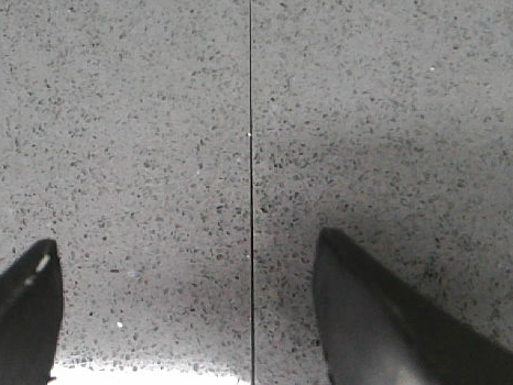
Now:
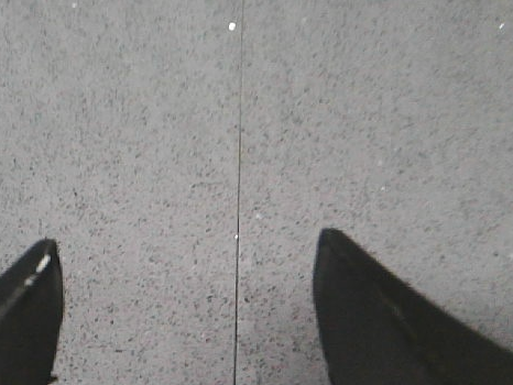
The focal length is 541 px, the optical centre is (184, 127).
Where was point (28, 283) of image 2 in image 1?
on the gripper
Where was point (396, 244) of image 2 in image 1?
[447, 139]
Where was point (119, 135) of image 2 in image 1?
[97, 11]
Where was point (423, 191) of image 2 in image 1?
[482, 72]
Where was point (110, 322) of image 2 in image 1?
[102, 240]
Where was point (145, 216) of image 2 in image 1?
[136, 112]
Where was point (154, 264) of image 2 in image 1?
[150, 171]
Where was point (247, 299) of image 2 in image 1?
[263, 210]
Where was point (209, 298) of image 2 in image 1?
[218, 209]
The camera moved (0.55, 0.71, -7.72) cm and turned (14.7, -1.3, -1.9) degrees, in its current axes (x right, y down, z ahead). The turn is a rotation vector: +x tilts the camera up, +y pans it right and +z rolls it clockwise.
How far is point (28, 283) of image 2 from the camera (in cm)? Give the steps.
Match in image 1: it moves with the camera, so can't triangulate
Depth by eye ≈ 9.2 cm
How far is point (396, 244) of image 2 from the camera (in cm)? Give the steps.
Match in image 1: (447, 139)
Lens distortion: small
Corrected for the turn = (447, 139) rotated by (-14.7, 1.3, 1.9) degrees = (471, 292)
Parallax in x = 471 − 396 = 75 px
Pixels from centre = 471 − 184 = 287 px
Depth = (focal length × move right − pixels from centre × move ahead) / parallax = (541 × 0.55 − 287 × (-7.72)) / 75 = (297.55 − (-2215.64)) / 75 = 2513.19 / 75 = 33.5 cm
